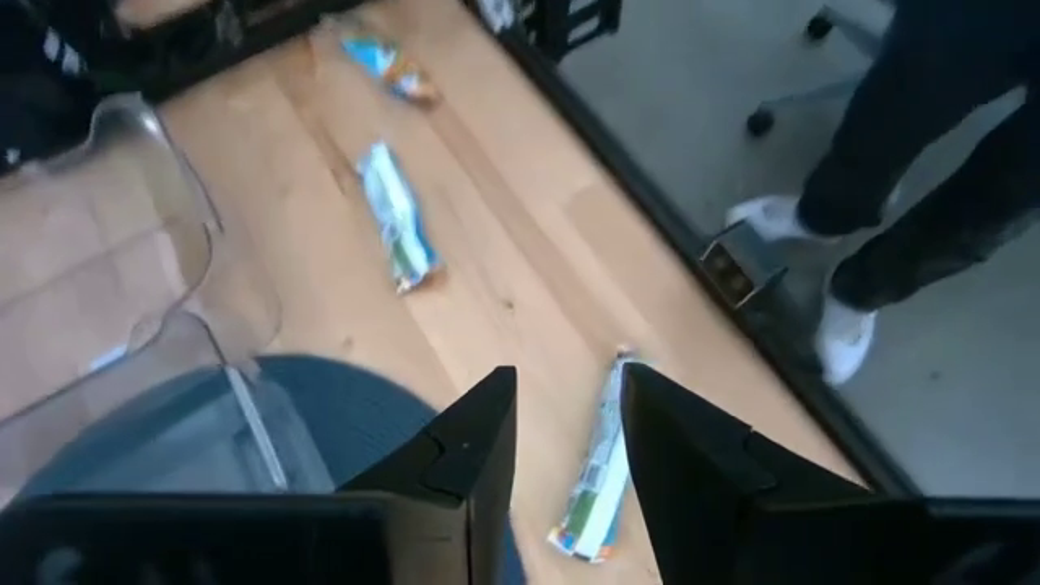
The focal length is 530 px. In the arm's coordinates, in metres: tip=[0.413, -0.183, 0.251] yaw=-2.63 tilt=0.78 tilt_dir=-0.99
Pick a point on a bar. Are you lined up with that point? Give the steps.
Bar: pixel (593, 472)
Where the gripper would land if it went straight down: (572, 490)
Error right in the picture ≈ 0.014 m
Error up in the picture ≈ 0.011 m
Picture right, in the arm's axes = (cos(yaw), sin(yaw)) = (cos(-2.63), sin(-2.63)) = (-0.872, -0.490)
Picture up, in the arm's axes = (-sin(yaw), cos(yaw)) = (0.490, -0.872)
Move = error right × picture right + error up × picture up = 0.014 × (-0.872, -0.490) + 0.011 × (0.490, -0.872) = (-0.007, -0.016) m
Target = tip + move = (0.413, -0.183) + (-0.007, -0.016) = (0.406, -0.199) m
Length of the move = √((-0.007)² + (-0.016)²) = 0.017 m
Lined up (within 0.02 m)? 0.017 < 0.02, so yes
